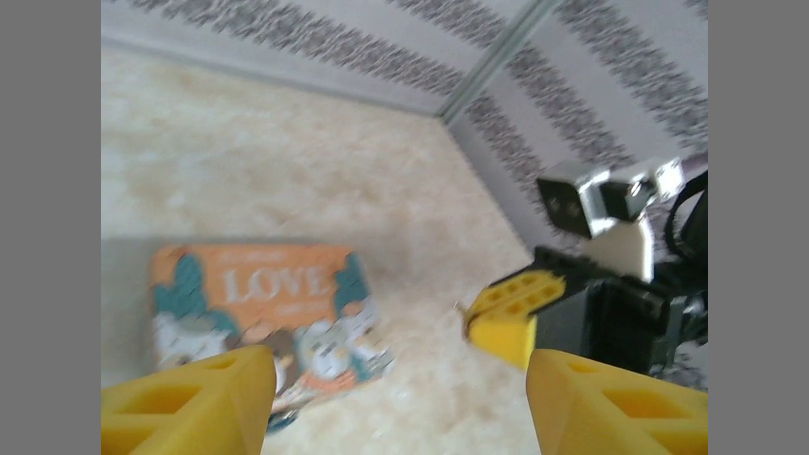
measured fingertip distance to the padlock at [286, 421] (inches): 10.3
